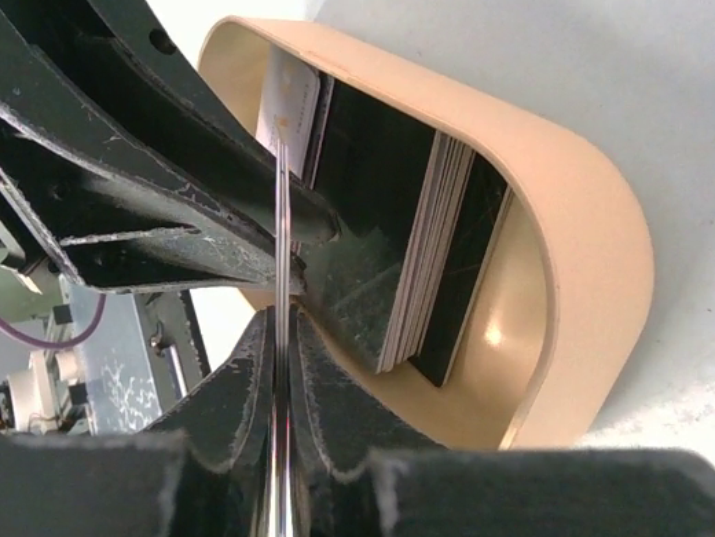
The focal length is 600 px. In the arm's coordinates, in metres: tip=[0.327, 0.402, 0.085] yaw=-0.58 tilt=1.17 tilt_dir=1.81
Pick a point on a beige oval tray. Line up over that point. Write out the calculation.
Beige oval tray: pixel (560, 306)
Going straight down, the gripper lands at: (458, 286)
Error right in the picture ≈ 0.057 m
Error up in the picture ≈ 0.015 m (as if seen from straight overhead; perspective puts the point's pixel below the landing spot)
Picture right, in the arm's axes = (cos(yaw), sin(yaw)) = (cos(-0.58), sin(-0.58)) = (0.836, -0.548)
Picture up, in the arm's axes = (-sin(yaw), cos(yaw)) = (0.548, 0.836)
Move = error right · picture right + error up · picture up = 0.057 · (0.836, -0.548) + 0.015 · (0.548, 0.836) = (0.056, -0.019) m
Target = tip + move = (0.327, 0.402) + (0.056, -0.019) = (0.383, 0.383) m
Length of the move = √(0.056² + (-0.019)²) = 0.059 m
Lined up to begin with (within 0.02 m)? 0.059 ≥ 0.02, so no
